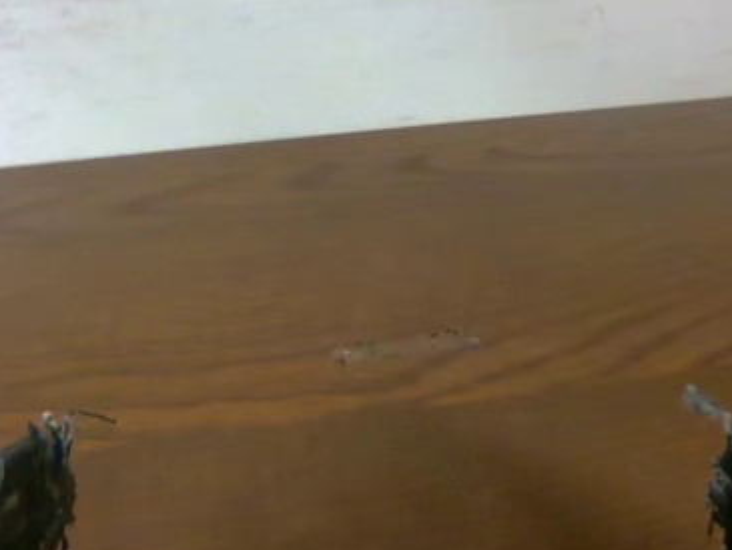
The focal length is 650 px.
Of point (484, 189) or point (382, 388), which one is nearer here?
point (382, 388)

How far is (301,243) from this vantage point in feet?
1.489

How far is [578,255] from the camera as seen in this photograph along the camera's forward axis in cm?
42.2

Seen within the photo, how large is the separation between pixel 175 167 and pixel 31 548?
51.0 cm

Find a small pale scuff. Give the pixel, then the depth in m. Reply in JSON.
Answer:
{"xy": [404, 344], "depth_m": 0.362}

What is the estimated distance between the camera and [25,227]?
0.495 m

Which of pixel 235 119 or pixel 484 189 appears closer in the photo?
pixel 484 189

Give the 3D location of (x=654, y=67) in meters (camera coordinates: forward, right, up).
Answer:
(0.607, 0.275, 0.198)

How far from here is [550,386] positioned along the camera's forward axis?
0.330 m

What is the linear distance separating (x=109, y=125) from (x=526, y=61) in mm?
383

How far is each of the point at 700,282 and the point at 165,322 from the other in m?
0.325

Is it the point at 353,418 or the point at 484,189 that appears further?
the point at 484,189

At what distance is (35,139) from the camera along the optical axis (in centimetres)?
58.3

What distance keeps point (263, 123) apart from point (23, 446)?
53.3 cm

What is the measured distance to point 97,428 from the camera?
1.066 feet

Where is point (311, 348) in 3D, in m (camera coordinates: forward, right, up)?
(0.363, -0.030, -0.040)

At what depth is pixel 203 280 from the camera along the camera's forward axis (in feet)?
1.397

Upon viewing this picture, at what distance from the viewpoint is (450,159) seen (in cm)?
54.9
